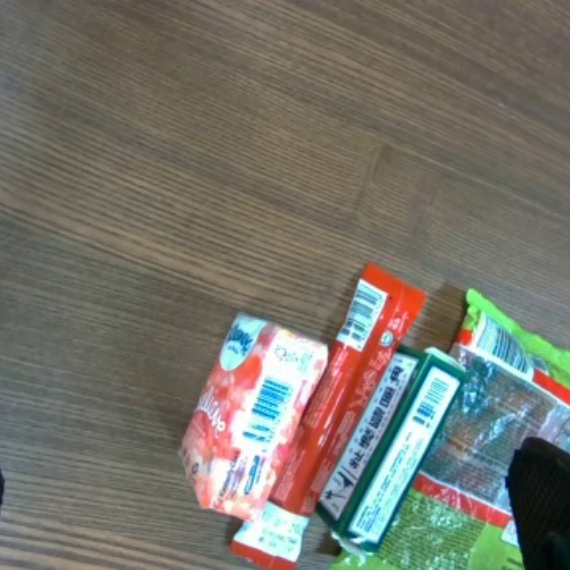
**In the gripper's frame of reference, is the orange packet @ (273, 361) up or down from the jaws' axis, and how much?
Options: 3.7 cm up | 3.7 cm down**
3.7 cm down

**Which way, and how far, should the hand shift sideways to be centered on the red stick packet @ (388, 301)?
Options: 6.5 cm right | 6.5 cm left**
6.5 cm right

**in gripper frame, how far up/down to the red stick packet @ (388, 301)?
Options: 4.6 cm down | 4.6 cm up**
4.6 cm down

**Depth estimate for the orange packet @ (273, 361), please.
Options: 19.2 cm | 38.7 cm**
19.2 cm

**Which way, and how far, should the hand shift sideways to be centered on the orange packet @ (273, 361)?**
0.6 cm right

